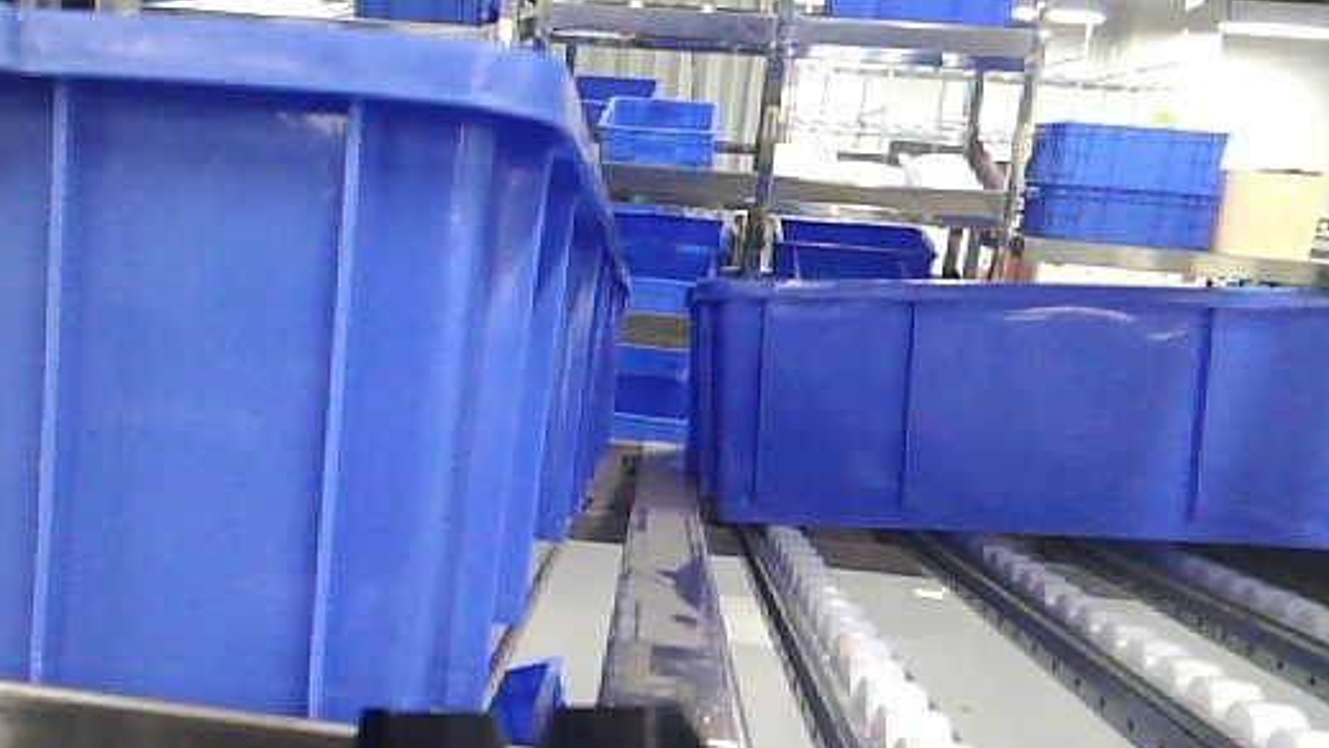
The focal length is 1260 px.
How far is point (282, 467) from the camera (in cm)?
28.7
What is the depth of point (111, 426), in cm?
28.9
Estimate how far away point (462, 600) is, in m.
0.31
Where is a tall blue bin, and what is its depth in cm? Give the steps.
Location: (1028, 408)
Edge pixels: (1011, 532), (1016, 286)
Size in pixels = sqrt((1016 - 1011)^2 + (532 - 286)^2) = 246 px
Real size: about 16.4 cm
Distance from the camera = focal length * real size / size in pixels = 1260 * 16.4 / 246 = 84.0 cm
